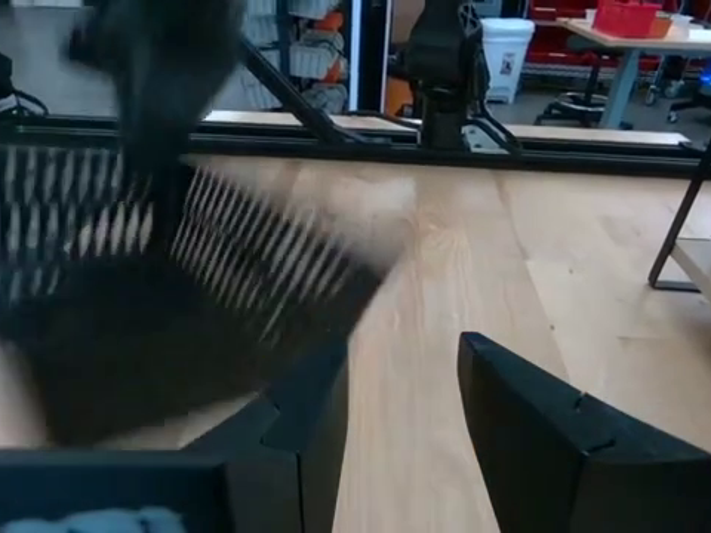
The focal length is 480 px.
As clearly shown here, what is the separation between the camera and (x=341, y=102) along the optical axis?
2.657 metres

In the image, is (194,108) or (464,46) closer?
(194,108)

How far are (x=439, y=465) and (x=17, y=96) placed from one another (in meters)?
0.692

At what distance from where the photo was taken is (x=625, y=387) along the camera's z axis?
0.302m

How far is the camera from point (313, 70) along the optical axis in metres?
2.560

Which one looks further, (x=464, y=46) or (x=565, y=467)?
(x=464, y=46)

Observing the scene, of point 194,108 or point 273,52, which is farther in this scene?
point 273,52

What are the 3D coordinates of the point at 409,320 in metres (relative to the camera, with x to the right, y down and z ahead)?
(0.040, 0.039, 0.350)

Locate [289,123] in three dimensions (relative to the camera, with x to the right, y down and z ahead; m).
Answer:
(-0.090, -0.195, 0.654)

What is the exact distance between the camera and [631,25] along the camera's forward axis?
1945mm

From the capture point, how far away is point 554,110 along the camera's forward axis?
131.76 inches

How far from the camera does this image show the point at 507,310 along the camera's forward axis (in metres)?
0.362

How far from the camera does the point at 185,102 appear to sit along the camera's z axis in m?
0.234

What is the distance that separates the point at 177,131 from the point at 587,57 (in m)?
3.912

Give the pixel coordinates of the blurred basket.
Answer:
(163, 282)

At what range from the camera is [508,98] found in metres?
3.542

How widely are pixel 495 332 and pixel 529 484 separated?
0.280 meters

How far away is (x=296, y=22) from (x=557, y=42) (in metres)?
2.078
